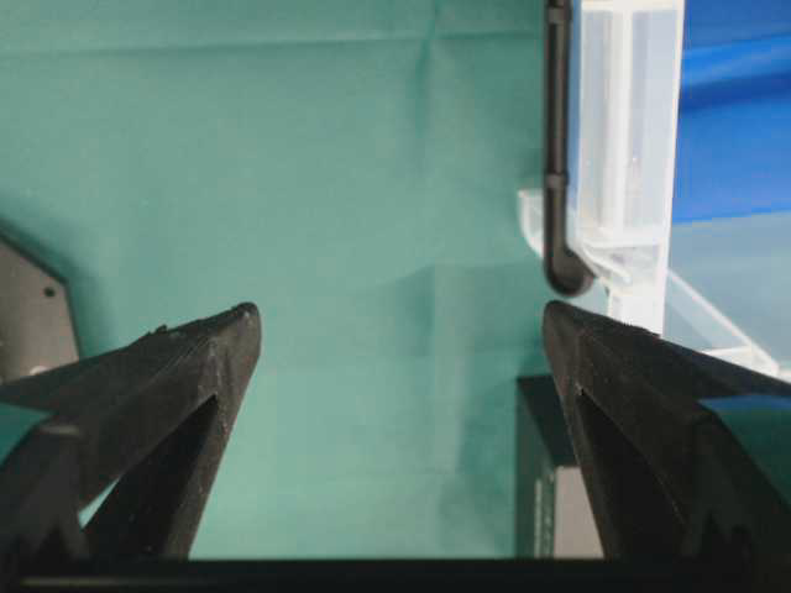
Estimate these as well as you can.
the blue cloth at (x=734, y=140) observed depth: 15.6 in
